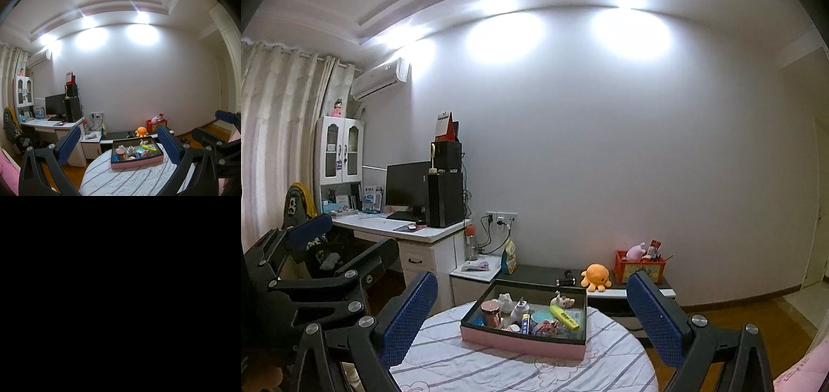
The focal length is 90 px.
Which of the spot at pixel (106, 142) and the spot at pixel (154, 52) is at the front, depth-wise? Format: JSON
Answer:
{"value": "spot at pixel (106, 142)"}
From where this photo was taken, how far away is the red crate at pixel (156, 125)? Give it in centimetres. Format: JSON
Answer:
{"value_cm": 136}
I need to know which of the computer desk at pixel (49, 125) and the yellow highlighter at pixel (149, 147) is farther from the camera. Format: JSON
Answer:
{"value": "computer desk"}
